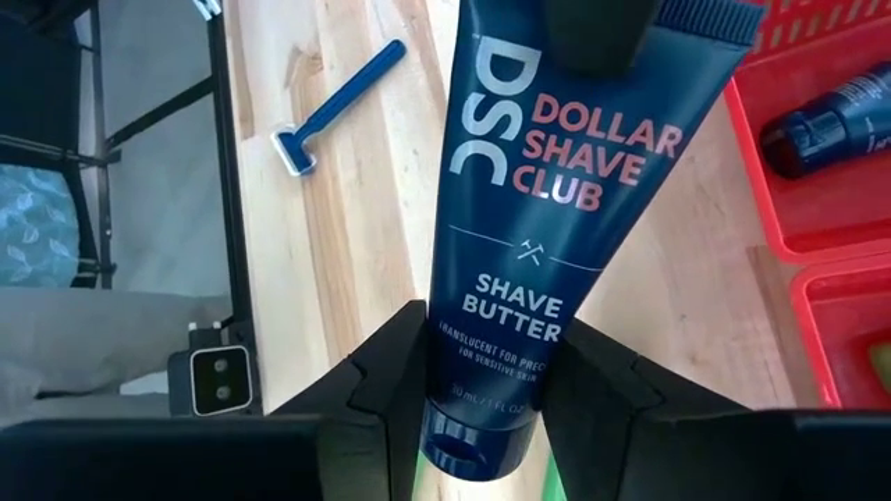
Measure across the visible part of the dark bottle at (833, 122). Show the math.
Real size ≈ 2.8 cm
Edges: (820, 97), (852, 157)
Size in pixels = √((852 - 820)² + (157 - 97)²) = 68 px
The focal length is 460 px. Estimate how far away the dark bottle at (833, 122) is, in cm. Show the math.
Distance = focal length · real size / size in pixels = 460 · 2.8 / 68 = 18.9 cm
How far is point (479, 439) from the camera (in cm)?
9.5
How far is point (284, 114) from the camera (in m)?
0.351
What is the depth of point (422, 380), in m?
0.088
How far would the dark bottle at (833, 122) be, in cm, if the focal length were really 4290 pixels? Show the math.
Distance = focal length · real size / size in pixels = 4290 · 2.8 / 68 = 176.6 cm
